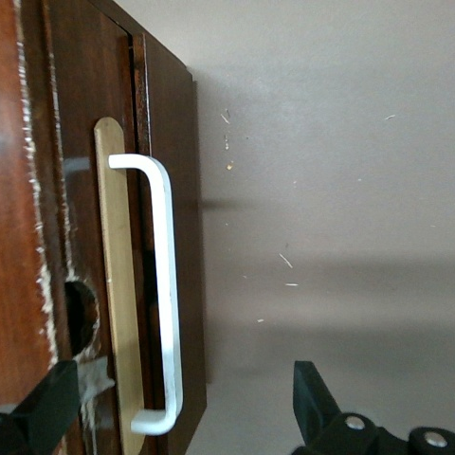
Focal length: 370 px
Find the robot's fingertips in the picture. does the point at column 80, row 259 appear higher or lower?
Higher
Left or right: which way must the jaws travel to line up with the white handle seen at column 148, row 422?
Left
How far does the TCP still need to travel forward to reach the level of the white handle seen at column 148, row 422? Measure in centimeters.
4.3 cm
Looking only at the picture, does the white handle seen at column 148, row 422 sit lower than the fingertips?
Yes
